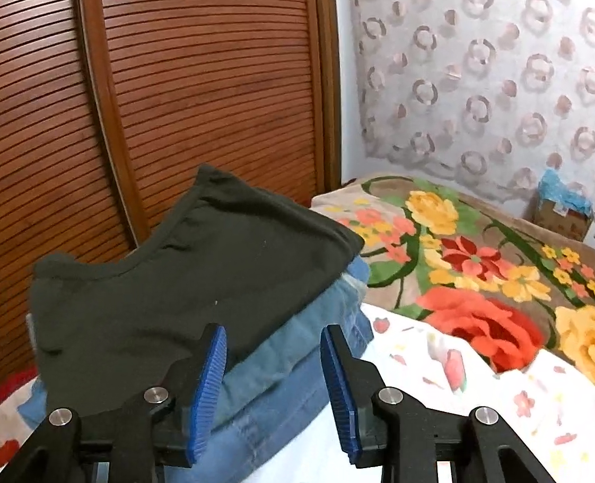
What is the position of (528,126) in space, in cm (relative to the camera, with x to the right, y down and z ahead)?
(118.2, -58.5, 133.1)

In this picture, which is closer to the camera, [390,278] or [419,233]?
[390,278]

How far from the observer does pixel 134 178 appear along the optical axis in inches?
27.40

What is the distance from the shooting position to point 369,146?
2.112m

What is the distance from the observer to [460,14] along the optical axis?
50.68 inches

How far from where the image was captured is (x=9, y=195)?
0.481 metres

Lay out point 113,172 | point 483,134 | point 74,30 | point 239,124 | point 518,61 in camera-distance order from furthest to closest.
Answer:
point 483,134
point 518,61
point 239,124
point 113,172
point 74,30

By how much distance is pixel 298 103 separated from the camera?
3.395ft

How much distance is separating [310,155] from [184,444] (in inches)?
46.42

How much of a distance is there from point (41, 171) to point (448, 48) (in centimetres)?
183.9

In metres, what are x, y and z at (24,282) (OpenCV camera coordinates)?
(-0.597, 0.086, 0.555)

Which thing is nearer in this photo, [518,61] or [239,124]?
[239,124]

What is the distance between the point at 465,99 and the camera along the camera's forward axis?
1.524m

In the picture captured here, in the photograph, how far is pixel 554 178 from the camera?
131.1 cm

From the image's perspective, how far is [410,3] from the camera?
1431 mm

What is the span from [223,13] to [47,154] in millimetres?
545

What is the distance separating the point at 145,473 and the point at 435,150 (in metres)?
2.015

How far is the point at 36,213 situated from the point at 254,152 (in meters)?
0.623

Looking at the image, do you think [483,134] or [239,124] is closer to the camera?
[239,124]

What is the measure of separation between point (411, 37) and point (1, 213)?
195.9 centimetres

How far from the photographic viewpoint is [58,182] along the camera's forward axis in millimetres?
564

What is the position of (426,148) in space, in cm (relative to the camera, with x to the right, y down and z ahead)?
(76.1, -54.9, 182.7)

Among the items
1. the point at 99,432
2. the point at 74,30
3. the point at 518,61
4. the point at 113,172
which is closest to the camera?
the point at 99,432
